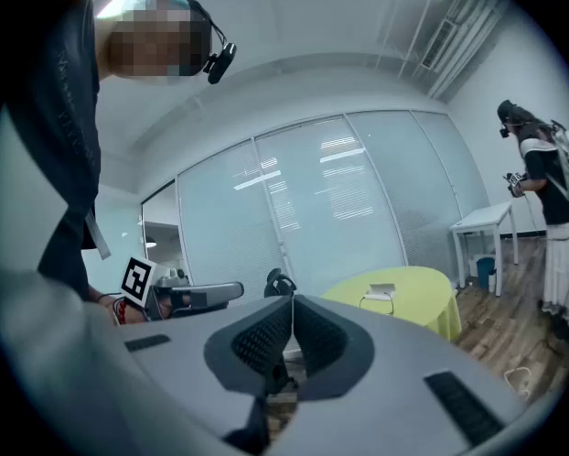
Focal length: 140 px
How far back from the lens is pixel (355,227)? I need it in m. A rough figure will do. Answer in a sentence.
The camera sees pixel (355,227) at a depth of 1.16 meters.

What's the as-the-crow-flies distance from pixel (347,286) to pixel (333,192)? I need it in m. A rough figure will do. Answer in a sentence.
Pixel (347,286) and pixel (333,192) are 0.82 meters apart.

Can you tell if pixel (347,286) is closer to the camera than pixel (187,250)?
yes

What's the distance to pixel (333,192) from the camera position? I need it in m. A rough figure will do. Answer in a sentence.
Pixel (333,192) has a depth from the camera of 1.22 meters.

